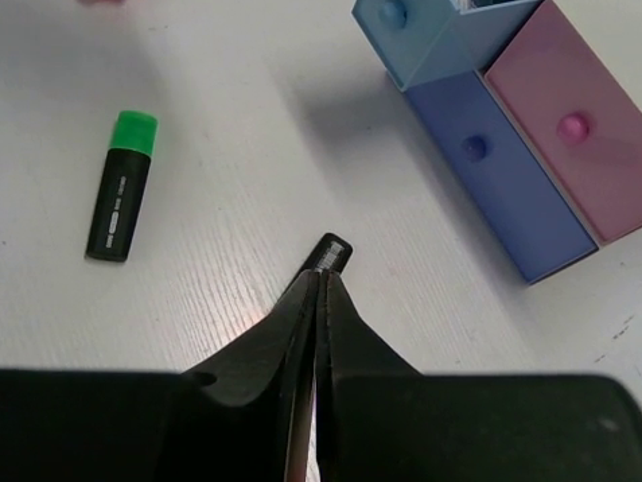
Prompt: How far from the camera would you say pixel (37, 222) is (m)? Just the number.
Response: 0.329

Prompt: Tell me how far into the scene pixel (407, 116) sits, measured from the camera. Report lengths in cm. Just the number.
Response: 45.6

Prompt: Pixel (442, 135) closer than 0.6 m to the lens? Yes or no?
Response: Yes

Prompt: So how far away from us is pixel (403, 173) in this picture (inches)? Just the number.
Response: 16.9

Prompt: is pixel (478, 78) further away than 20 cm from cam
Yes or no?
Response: Yes

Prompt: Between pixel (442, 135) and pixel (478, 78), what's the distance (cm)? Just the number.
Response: 6.5

